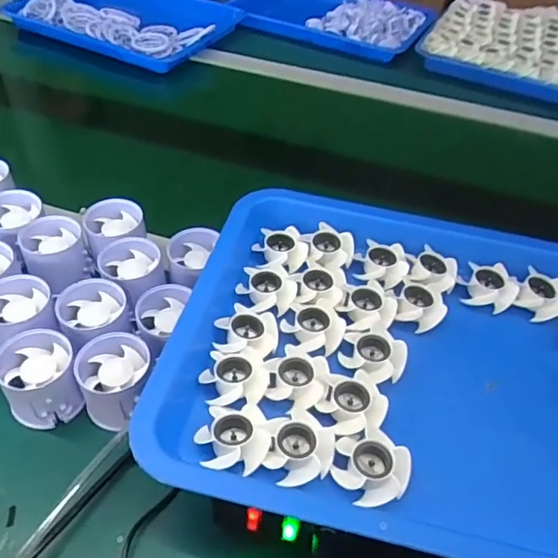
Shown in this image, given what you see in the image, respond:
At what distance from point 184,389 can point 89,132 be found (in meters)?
0.945

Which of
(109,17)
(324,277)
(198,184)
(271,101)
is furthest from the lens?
(198,184)

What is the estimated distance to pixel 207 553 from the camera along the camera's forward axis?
0.337 metres

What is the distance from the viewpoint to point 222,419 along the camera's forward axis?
31.0 centimetres

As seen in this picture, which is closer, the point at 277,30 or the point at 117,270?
the point at 117,270

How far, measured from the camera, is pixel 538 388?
1.207 feet

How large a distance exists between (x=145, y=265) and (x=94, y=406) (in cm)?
12.6

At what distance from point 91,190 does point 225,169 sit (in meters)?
0.297

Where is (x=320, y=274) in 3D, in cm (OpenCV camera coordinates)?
(3.1, -0.4, 39.9)

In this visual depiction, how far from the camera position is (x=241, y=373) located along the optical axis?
341mm

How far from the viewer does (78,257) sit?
0.469m

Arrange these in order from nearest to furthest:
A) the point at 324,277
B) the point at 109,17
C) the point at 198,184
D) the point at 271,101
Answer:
the point at 324,277 < the point at 109,17 < the point at 271,101 < the point at 198,184

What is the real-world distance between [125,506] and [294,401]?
5.41 inches

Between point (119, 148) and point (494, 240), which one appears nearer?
point (494, 240)

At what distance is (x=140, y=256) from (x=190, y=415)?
185 millimetres

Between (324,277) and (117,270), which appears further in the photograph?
(117,270)

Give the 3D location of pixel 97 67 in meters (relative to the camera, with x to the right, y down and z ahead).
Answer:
(-0.288, -0.336, 0.859)

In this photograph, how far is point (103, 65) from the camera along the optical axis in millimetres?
854

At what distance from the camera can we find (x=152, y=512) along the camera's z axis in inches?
13.78

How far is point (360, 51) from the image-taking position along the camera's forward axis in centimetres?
89.3

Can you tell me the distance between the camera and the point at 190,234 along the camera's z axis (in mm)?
473

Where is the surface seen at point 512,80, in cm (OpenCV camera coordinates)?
(34.2, -29.1, 78.6)

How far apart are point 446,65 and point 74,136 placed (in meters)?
0.745
